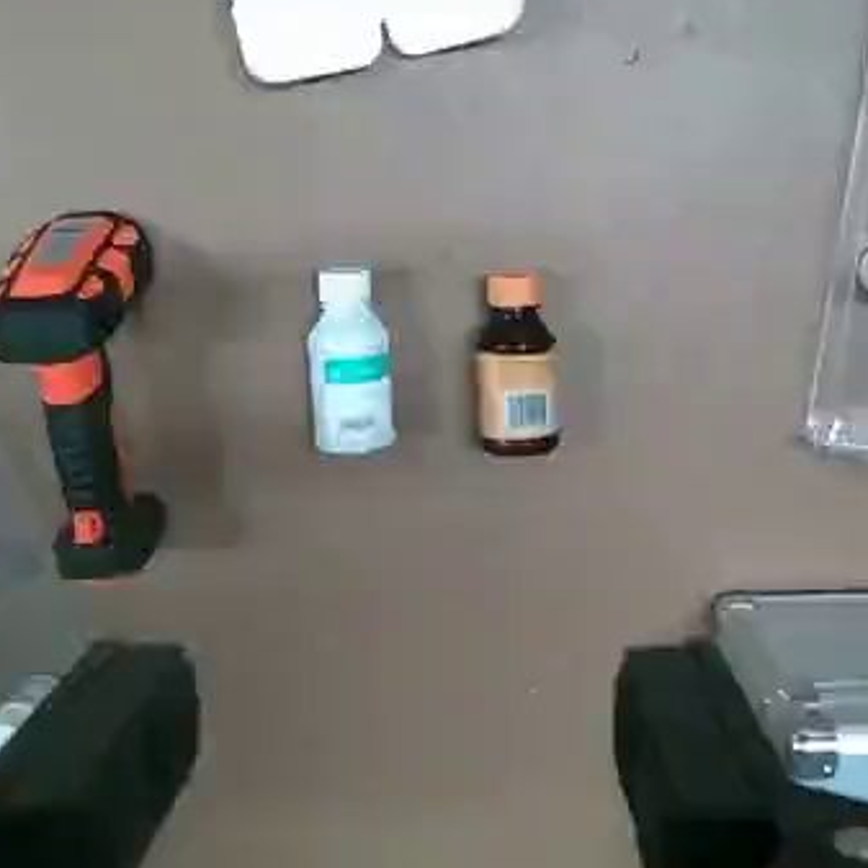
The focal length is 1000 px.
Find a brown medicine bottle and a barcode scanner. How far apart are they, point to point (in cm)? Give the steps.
Brown medicine bottle: at (516, 367), depth ≈ 54.3 cm
Barcode scanner: at (75, 382), depth ≈ 50.7 cm
Difference in the image plane ≈ 22.6 cm
Depth difference = 54.3 - 50.7 = 3.6 cm
Distance = √(difference in the image plane² + depth difference²) = √(22.6² + 3.6²) = 22.9 cm
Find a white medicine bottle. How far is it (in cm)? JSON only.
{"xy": [346, 361], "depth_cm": 54.1}
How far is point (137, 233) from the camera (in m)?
0.553
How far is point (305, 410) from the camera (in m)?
0.591
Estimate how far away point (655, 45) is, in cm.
54.6
